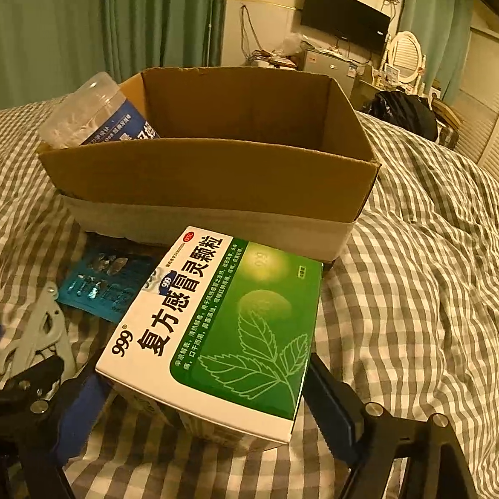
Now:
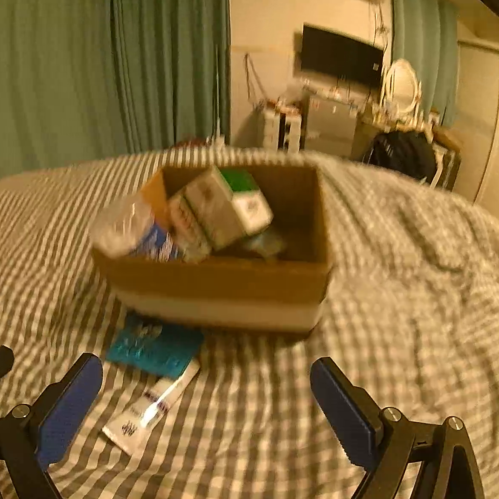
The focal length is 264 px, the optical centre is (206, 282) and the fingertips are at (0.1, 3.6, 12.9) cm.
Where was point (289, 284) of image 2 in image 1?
[315, 183]
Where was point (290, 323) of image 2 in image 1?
[309, 248]
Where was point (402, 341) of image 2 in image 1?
[430, 293]
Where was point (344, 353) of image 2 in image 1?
[373, 299]
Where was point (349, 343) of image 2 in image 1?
[376, 287]
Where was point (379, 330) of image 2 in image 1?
[407, 275]
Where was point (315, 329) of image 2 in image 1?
[335, 263]
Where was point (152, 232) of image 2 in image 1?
[122, 115]
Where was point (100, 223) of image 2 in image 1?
[55, 119]
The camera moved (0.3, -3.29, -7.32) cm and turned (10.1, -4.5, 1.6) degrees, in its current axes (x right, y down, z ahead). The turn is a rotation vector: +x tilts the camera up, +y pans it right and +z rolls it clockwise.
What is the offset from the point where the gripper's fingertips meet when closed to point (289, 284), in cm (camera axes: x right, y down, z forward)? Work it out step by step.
Match in image 1: (315, 183)
Lens distortion: too large to triangulate
Estimated depth ≈ 19.6 cm
Right of the camera ≈ 6.4 cm
Down from the camera ≈ 0.1 cm
Offset = (right, down, depth) - fingertips = (6.4, 0.1, 19.6) - (0.1, 3.6, 12.9) = (6.3, -3.5, 6.7) cm
Between the fingers? no
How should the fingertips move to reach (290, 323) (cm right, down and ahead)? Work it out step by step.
Match in image 1: (309, 248)
Lens distortion: small
Corrected for the turn = (309, 248) rotated by (-10.1, 4.5, -1.6) degrees = (332, 291)
Shift in x = 332 - 290 = 42 px
Pixels from centre = 332 - 206 = 126 px
Depth = (focal length · move right - pixels from centre · move ahead) / shift = (264 · 0.3 - 126 · (-7.32)) / 42 = (79.2 - (-922.32)) / 42 = 1001.52 / 42 = 23.8 cm
Right of the camera ≈ 7.9 cm
Down from the camera ≈ 3.9 cm
Offset = (right, down, depth) - fingertips = (7.9, 3.9, 23.8) - (0.1, 3.6, 12.9) = (7.8, 0.3, 10.9) cm
Between the fingers? no
